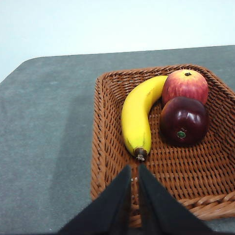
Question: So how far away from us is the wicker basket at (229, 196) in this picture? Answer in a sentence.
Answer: I'd estimate 16.5 cm.

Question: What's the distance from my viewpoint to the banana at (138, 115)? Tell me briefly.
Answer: Around 29.3 cm.

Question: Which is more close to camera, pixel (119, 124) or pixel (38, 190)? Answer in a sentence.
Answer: Pretty sure it's pixel (38, 190).

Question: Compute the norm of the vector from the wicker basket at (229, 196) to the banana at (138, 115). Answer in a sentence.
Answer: My estimate is 15.4 cm.

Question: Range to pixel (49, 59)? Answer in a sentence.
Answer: Its depth is about 68.9 cm.

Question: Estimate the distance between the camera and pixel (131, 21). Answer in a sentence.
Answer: Pixel (131, 21) sits about 65.2 cm away.

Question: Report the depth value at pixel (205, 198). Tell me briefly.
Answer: About 16.6 cm.

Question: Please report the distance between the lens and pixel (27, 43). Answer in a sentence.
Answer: I'd estimate 68.7 cm.

